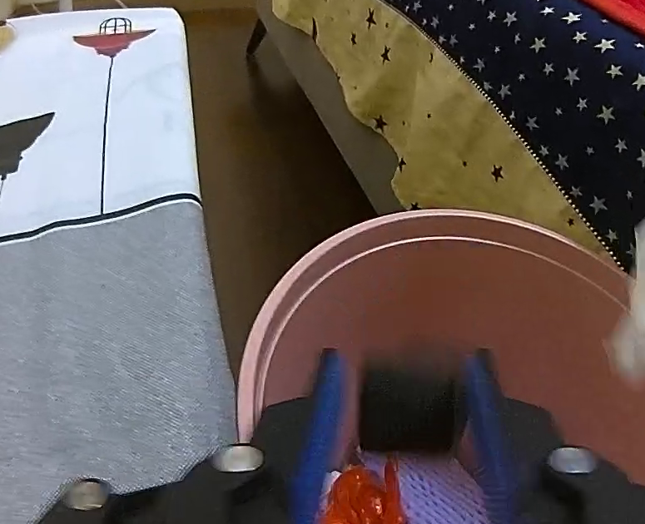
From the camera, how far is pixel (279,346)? In this image, the depth of pixel (279,346) is roughly 22.7 centimeters.
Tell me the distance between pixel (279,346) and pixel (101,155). The vector from pixel (279,346) to pixel (101,155) has a length of 16.3 centimeters.
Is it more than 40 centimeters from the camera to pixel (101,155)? No.
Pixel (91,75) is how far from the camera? The camera sees pixel (91,75) at a depth of 35.6 centimeters.
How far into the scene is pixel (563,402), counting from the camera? Pixel (563,402) sits 31.6 centimeters from the camera.
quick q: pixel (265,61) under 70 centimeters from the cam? No.
